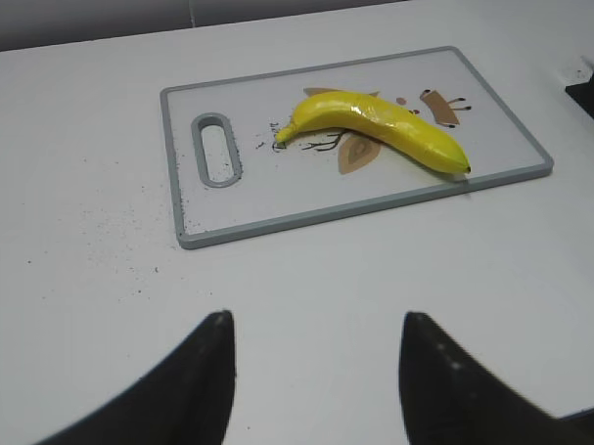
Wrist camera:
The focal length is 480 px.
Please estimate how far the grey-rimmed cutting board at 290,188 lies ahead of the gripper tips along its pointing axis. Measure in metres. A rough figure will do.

0.34 metres.

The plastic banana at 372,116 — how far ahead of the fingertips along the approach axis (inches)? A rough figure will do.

15 inches.

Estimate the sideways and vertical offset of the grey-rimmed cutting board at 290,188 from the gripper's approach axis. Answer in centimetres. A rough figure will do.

Left 2 centimetres, then down 6 centimetres.

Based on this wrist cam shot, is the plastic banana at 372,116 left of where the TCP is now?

Nope.

